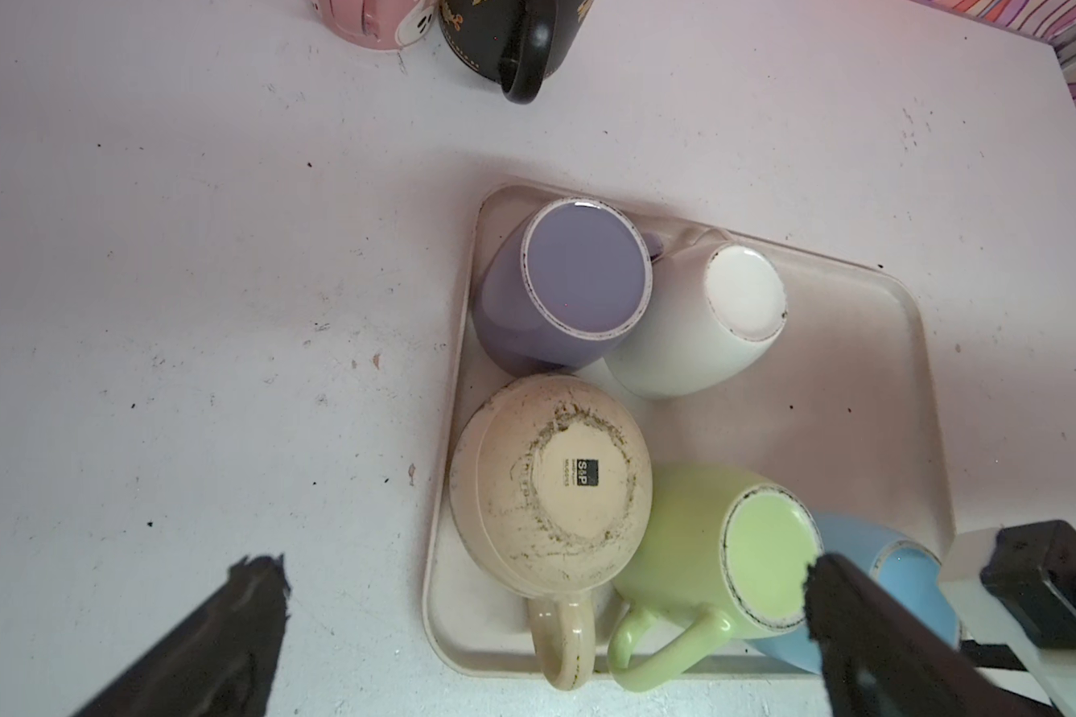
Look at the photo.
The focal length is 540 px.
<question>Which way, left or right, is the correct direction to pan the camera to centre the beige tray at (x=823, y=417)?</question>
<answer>Right</answer>
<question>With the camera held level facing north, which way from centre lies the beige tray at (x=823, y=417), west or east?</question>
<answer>East</answer>
